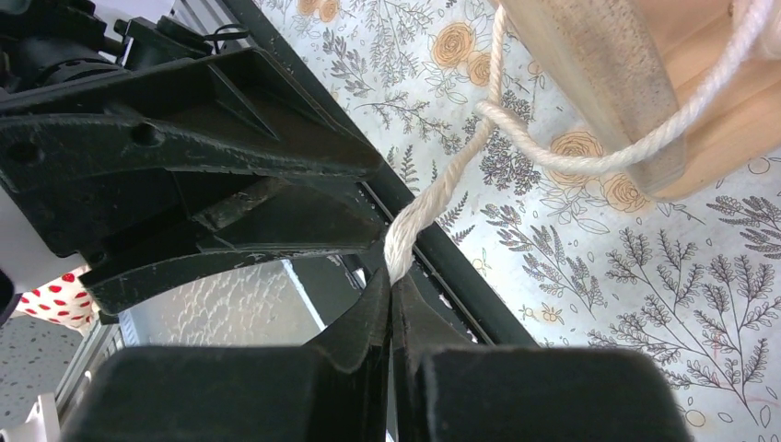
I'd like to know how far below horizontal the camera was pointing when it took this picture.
54°

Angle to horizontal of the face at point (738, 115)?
1°

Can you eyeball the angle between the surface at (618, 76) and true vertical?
30°

